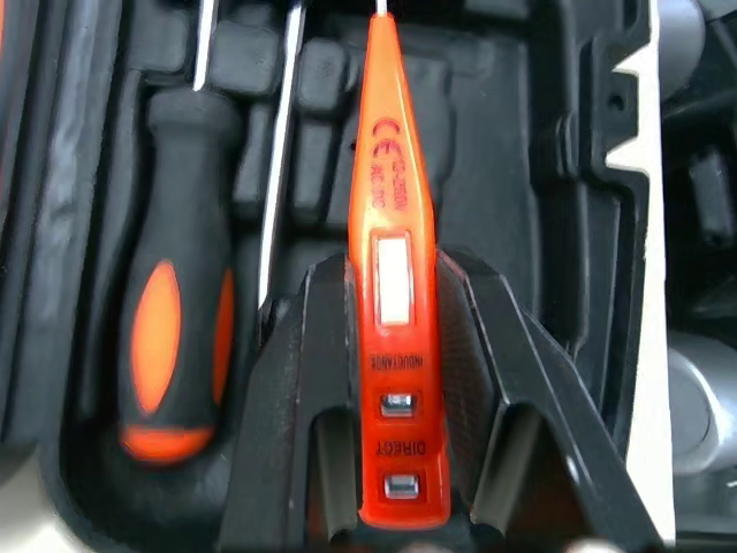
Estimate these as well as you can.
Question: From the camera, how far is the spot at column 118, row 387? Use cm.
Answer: 10 centimetres

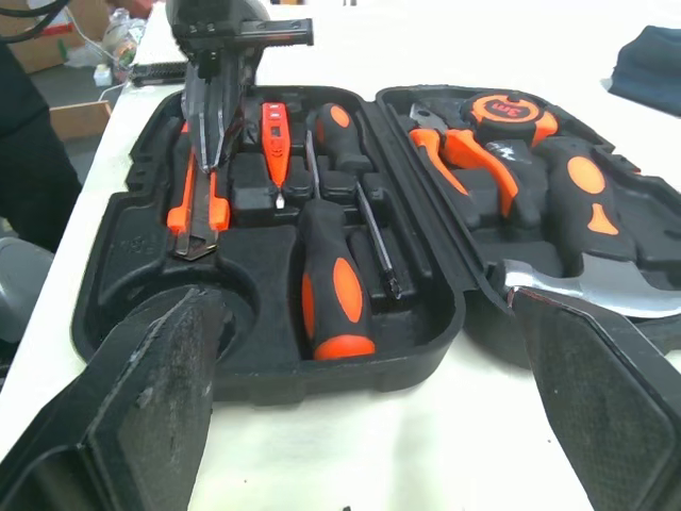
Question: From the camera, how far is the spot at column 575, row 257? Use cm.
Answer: 19 centimetres

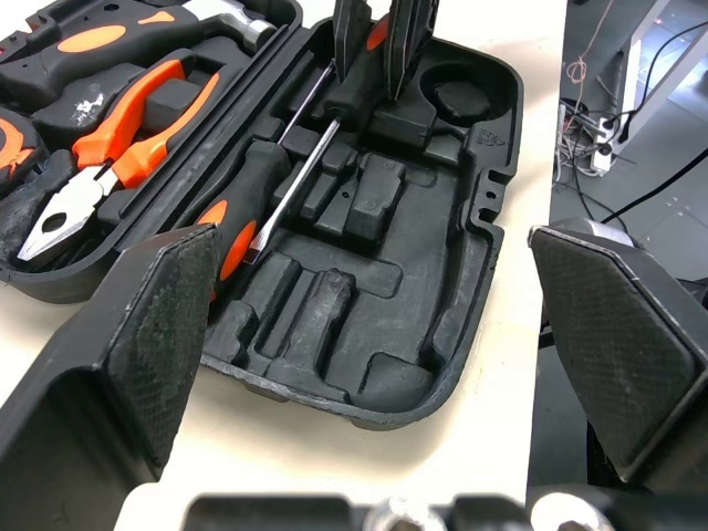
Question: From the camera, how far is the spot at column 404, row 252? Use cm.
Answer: 22 centimetres

